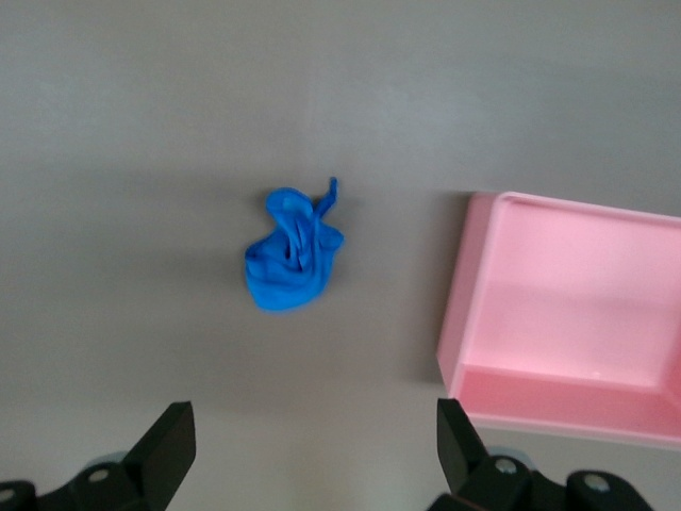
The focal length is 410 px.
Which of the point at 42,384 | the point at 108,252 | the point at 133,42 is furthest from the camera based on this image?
the point at 42,384

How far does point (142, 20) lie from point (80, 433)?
1.733 ft

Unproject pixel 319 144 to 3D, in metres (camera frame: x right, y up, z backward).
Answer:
(-0.026, 0.127, -0.462)

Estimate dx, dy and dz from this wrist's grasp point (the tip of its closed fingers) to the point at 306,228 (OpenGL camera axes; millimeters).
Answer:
(-28, 90, -276)

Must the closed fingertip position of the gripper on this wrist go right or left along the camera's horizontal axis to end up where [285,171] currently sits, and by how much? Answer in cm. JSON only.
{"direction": "left", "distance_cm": 5.5}

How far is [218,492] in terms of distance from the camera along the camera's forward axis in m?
0.584

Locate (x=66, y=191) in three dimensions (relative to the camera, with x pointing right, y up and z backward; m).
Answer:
(-0.321, 0.077, -0.473)

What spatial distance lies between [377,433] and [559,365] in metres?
0.257

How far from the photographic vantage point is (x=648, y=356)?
0.531 metres

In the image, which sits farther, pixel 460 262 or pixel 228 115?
pixel 460 262

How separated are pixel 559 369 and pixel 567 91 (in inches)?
13.52

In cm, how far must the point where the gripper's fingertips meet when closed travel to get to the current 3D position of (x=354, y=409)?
41.3

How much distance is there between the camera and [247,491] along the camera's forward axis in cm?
58.4

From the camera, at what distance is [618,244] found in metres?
0.491

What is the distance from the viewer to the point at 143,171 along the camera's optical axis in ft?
1.537

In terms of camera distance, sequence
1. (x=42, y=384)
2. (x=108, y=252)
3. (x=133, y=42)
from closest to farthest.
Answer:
(x=133, y=42) → (x=108, y=252) → (x=42, y=384)

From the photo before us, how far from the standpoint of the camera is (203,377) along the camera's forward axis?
0.537 m

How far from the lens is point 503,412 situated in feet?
1.494

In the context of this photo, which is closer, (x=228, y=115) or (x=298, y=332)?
(x=228, y=115)

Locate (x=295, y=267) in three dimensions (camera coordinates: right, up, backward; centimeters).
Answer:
(-5.3, -1.2, -45.9)

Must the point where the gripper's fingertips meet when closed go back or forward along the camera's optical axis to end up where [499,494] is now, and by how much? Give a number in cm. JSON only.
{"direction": "back", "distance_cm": 7.0}

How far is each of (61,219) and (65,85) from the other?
0.495 feet

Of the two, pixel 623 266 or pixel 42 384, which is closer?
pixel 623 266

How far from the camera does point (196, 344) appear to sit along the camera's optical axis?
20.65 inches

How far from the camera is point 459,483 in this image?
11.7 centimetres

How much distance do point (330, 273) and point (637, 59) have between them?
1.342 ft

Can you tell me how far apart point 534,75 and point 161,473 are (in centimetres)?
49.1
